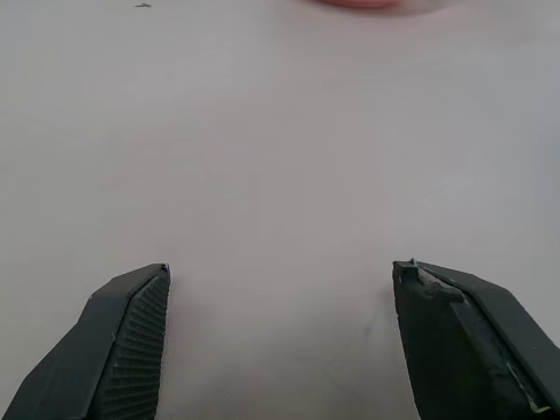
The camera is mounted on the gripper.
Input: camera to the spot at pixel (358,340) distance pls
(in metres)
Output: 0.107 m
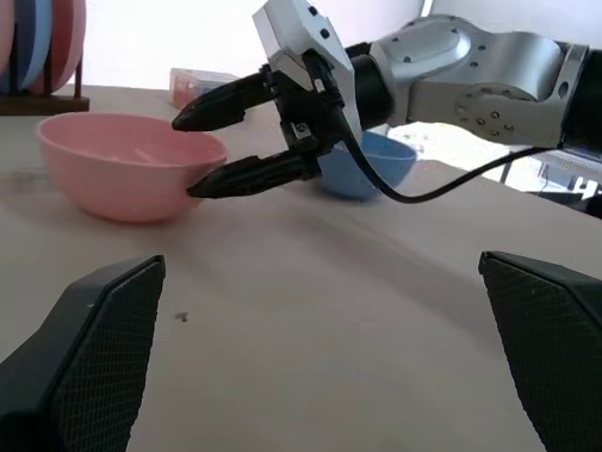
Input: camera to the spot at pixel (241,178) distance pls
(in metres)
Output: 0.303 m
